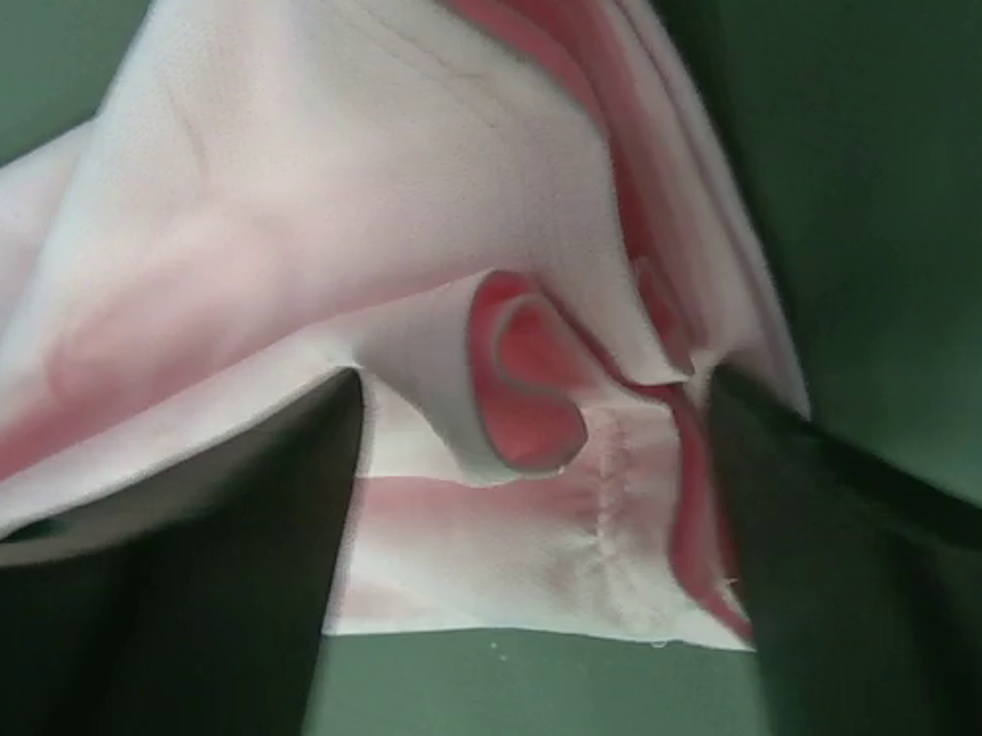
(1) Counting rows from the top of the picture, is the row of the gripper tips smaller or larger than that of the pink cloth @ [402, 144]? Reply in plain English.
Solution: The row number is larger for the gripper tips.
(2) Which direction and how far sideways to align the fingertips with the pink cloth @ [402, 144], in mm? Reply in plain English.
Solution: The arm's lateral step to align the jaws with the pink cloth @ [402, 144] is 24 mm to the left.
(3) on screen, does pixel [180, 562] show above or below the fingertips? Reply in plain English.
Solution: In the image, pixel [180, 562] is below the fingertips.
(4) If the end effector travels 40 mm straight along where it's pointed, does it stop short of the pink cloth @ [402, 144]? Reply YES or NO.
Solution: NO
